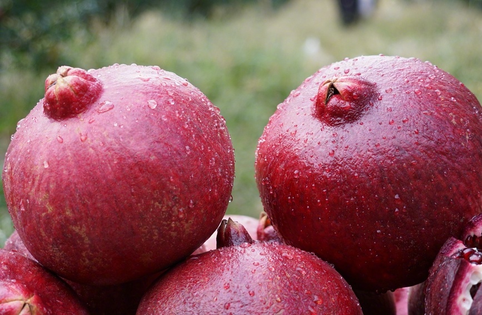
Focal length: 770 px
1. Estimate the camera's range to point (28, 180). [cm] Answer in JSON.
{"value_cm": 29.9}
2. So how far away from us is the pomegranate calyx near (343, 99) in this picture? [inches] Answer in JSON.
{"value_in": 12.8}
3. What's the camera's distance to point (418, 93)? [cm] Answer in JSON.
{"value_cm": 32.5}
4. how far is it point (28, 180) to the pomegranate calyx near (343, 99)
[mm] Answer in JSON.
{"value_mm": 133}
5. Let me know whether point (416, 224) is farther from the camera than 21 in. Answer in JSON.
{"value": false}
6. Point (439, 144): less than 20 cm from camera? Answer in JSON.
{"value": false}
